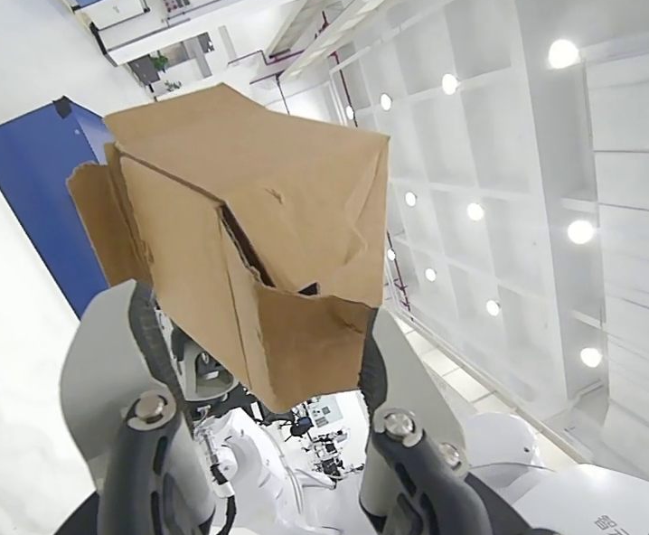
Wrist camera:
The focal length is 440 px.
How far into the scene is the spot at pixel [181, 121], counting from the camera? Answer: The depth is 0.189 meters.
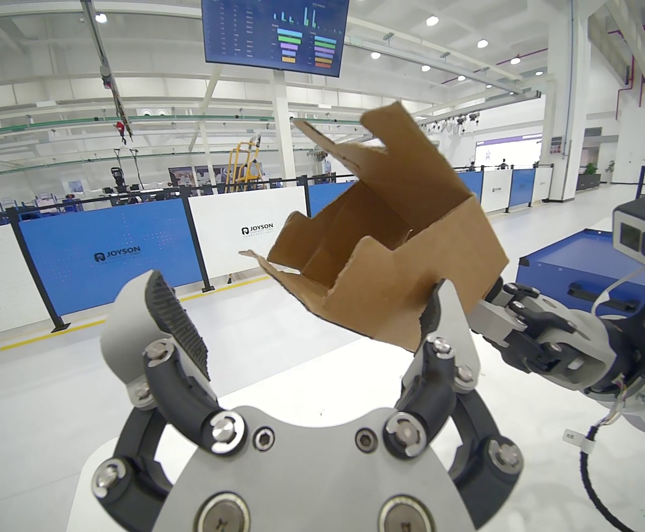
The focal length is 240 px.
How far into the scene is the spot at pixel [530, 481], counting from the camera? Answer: The depth is 0.276 meters.
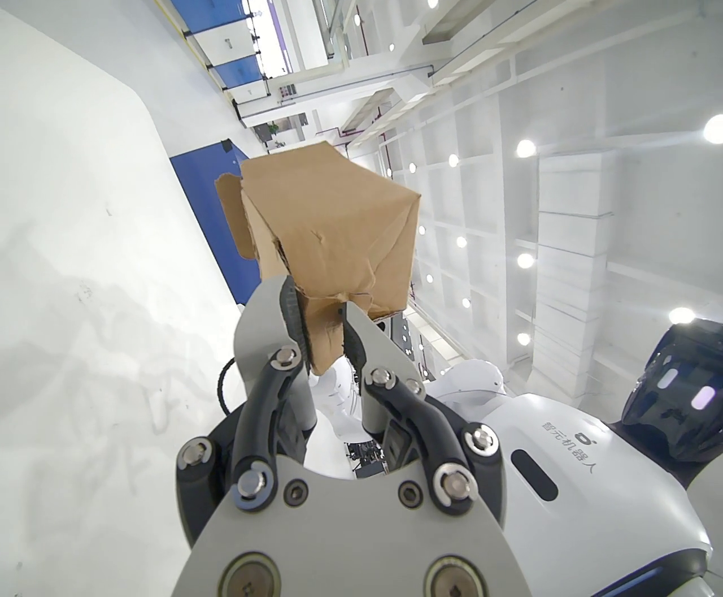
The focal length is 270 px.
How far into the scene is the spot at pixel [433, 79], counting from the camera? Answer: The depth is 4.324 meters.
